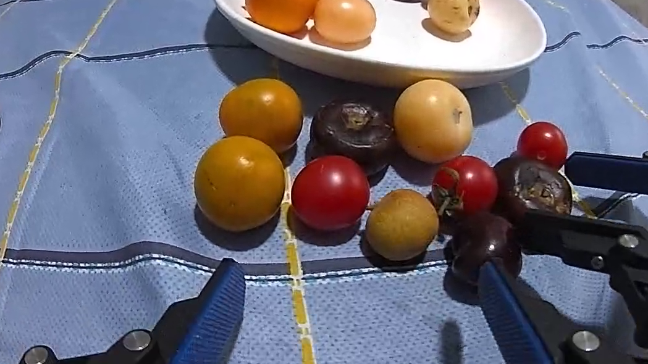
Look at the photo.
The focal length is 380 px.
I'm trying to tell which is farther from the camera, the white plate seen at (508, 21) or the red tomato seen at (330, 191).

The white plate.

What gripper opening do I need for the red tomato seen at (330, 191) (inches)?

1.2in.

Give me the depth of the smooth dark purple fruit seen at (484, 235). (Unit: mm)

139mm.

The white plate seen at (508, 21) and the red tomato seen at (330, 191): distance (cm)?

24.1cm.

